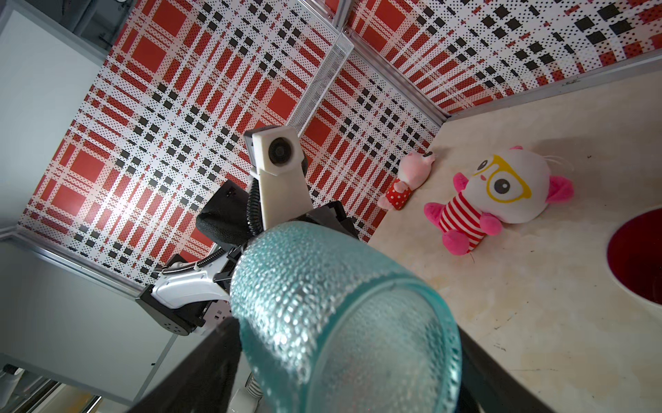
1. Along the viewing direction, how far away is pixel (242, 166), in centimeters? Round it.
75 centimeters
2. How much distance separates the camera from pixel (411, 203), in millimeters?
694 millimeters
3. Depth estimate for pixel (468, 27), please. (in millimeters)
501 millimeters
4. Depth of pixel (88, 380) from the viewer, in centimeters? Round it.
81 centimeters
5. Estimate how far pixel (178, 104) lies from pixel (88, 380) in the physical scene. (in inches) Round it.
37 inches
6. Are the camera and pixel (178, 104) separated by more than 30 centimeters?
yes
